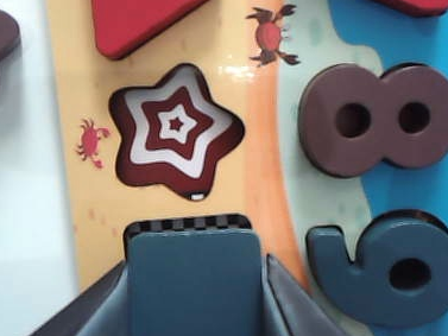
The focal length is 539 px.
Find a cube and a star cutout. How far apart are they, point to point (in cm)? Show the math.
Cube: pixel (197, 296), depth ≈ 12.0 cm
Star cutout: pixel (179, 143), depth ≈ 13.5 cm
Gap across the image ≈ 3.6 cm
Depth gap = 13.5 − 12.0 = 1.5 cm
Total distance = √(gap across the image² + depth gap²) = √(3.6² + 1.5²) = 3.9 cm
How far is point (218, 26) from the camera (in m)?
0.128
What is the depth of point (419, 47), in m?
0.129
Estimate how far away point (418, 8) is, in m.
0.123
